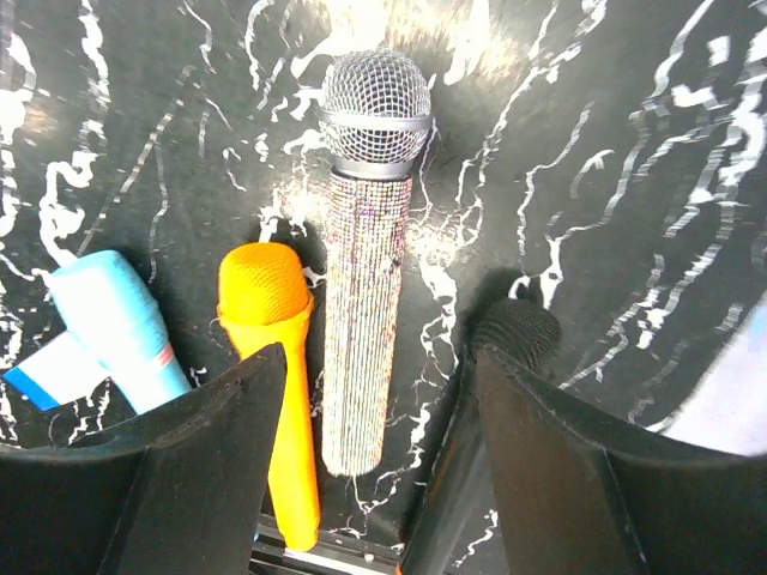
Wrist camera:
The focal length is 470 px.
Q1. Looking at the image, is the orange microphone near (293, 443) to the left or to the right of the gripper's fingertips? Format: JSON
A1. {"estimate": "left"}

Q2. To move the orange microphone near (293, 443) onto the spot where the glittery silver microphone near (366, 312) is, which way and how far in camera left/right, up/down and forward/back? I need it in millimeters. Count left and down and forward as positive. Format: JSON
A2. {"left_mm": -46, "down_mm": -82, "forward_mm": -46}

